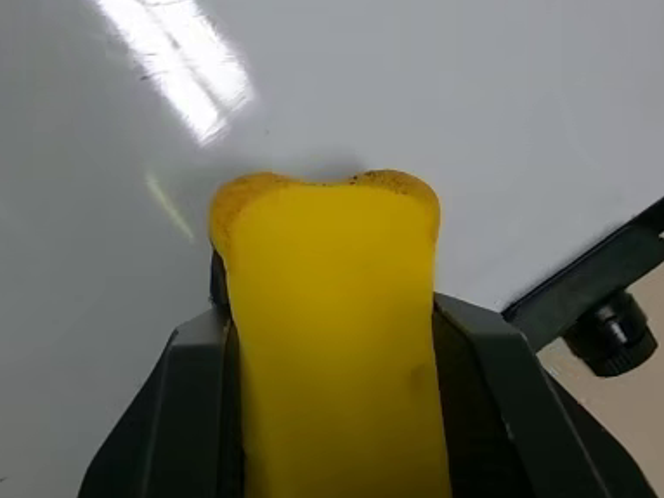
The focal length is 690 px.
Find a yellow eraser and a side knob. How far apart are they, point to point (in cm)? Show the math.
Yellow eraser: at (333, 370), depth ~ 8.5 cm
Side knob: at (614, 330), depth ~ 11.5 cm
Gap across the image ~ 5.1 cm
Depth gap = 11.5 - 8.5 = 3.0 cm
Distance = sqrt(gap across the image**2 + depth gap**2) = sqrt(5.1**2 + 3.0**2) = 5.9 cm
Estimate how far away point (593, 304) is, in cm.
11.5
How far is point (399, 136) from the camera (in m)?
0.115
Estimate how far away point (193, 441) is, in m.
0.066
